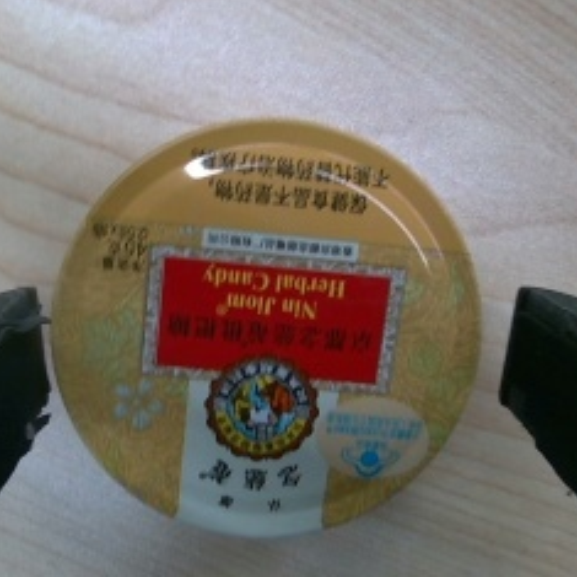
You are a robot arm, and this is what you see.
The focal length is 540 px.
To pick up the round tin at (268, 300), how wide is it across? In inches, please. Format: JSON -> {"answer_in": 2.7}
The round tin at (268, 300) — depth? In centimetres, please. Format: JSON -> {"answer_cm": 8.5}
